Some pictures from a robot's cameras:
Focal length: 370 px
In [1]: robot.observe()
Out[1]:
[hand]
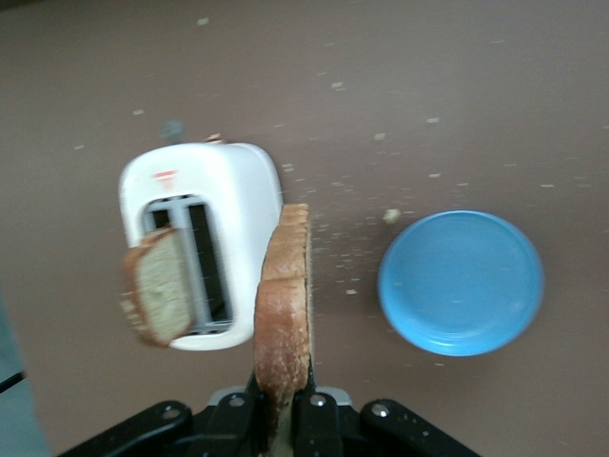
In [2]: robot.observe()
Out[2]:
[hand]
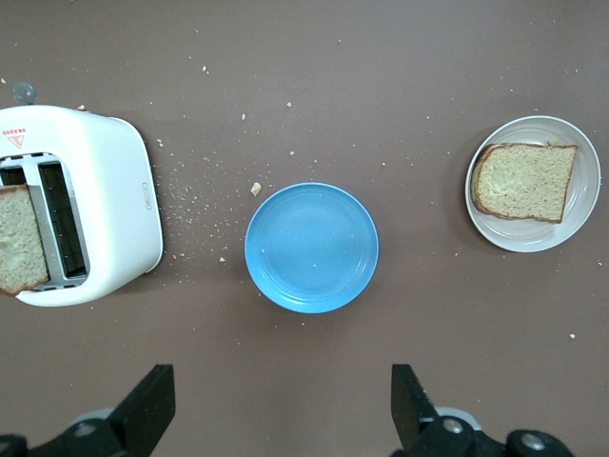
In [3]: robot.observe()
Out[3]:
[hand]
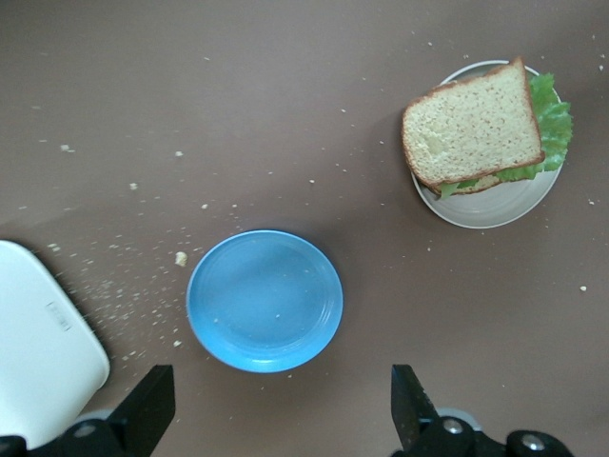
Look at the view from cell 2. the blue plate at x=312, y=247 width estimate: 200 millimeters
